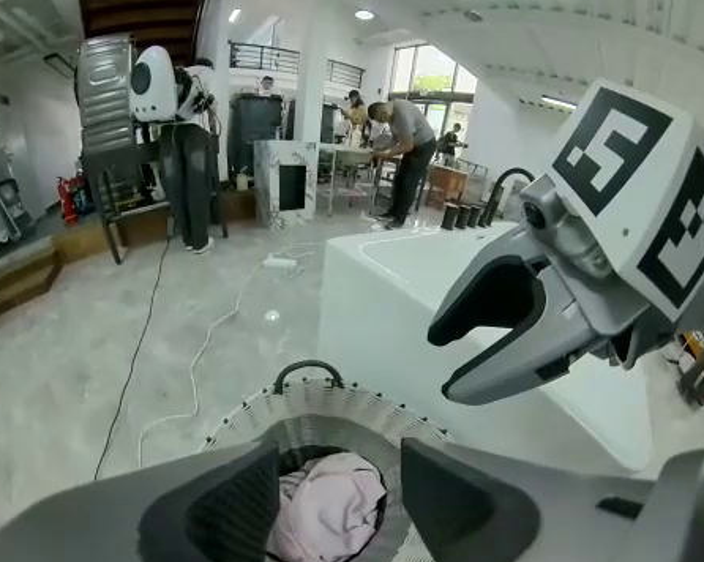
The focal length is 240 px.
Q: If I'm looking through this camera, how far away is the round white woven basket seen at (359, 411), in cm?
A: Looks like 44.2 centimeters.
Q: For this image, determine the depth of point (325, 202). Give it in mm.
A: Depth: 3198 millimeters.
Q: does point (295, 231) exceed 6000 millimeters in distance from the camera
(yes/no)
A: no
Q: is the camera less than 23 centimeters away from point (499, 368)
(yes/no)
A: yes
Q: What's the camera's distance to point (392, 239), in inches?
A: Point (392, 239) sits about 25.9 inches away.
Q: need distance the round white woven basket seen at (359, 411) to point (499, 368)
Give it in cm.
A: I'd say 40.7 centimeters.
